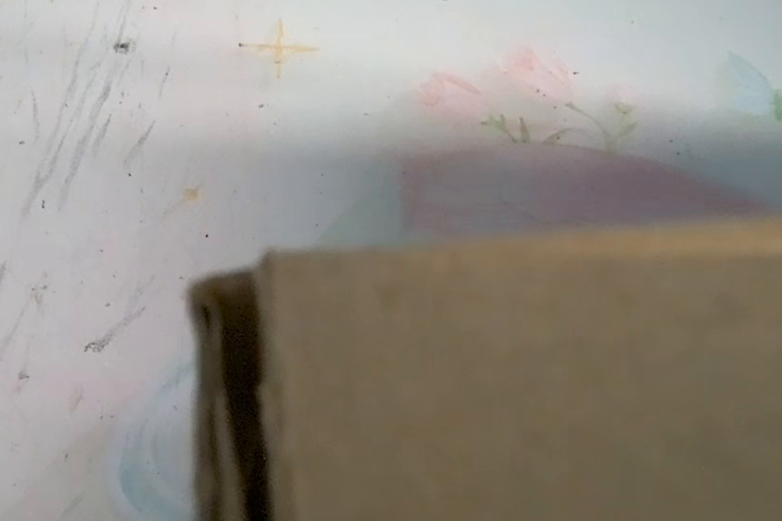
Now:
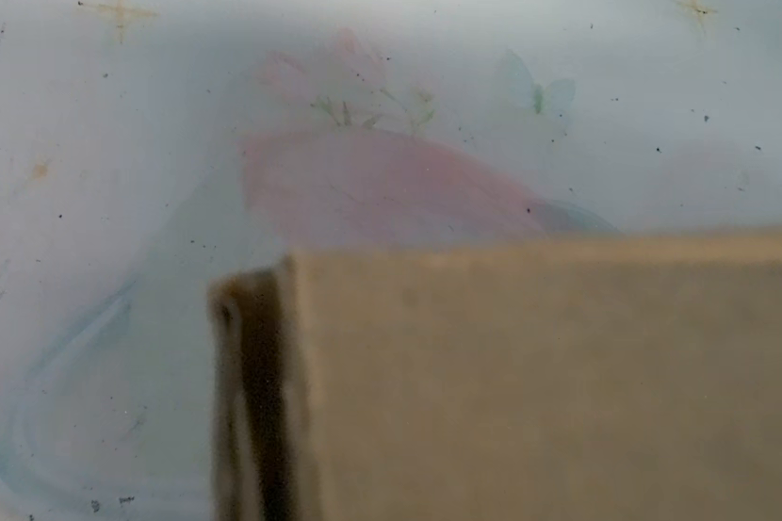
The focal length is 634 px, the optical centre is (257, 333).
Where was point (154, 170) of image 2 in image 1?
[303, 191]
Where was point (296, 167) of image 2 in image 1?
[461, 186]
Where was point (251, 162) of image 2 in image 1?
[409, 182]
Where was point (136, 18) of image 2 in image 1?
[293, 53]
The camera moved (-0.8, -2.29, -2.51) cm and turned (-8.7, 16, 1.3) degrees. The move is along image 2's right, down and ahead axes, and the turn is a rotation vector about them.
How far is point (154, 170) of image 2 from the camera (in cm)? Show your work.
In image 1: (303, 191)
Lens distortion: small, but non-square pixels can throw off triangulation
Depth by eye: about 23.5 cm
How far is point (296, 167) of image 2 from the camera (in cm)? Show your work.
In image 1: (461, 186)
Lens distortion: small, but non-square pixels can throw off triangulation
Depth by eye: about 25.4 cm
